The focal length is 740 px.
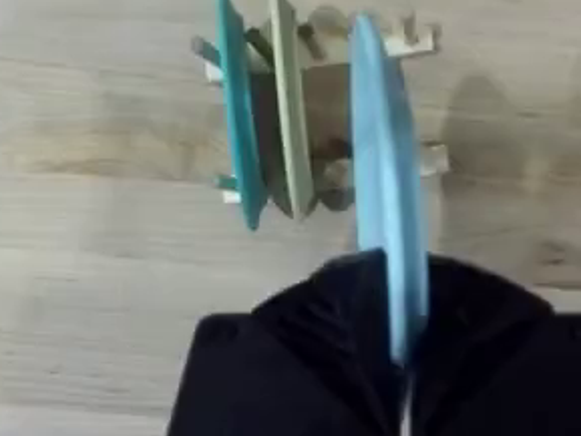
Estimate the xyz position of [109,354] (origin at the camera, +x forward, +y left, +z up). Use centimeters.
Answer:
(44.3, 10.2, -7.9)

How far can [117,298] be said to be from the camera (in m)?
0.44

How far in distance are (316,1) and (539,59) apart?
0.426ft

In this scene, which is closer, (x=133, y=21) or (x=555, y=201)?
(x=555, y=201)

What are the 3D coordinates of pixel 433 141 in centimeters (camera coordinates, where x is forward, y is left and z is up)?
(40.8, -8.0, 4.3)

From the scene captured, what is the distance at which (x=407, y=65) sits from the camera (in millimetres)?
410

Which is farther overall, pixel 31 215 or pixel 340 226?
pixel 31 215

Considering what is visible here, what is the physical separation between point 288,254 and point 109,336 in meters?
0.11

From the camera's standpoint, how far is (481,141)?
1.319ft

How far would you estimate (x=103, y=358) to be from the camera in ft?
1.46

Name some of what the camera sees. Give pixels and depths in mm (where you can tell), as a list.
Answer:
- pale sky-blue plate [389,167]
- small wooden dish rack [330,115]: 415 mm
- darker teal plate [232,107]: 304 mm

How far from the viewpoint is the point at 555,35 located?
0.39 metres

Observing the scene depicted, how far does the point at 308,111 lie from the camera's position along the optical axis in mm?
419

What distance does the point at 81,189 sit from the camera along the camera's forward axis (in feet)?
1.46

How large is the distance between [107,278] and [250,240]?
3.37 inches

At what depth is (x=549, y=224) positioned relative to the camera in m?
0.40

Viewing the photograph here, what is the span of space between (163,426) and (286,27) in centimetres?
24.7

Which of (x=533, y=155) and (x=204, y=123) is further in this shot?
(x=204, y=123)
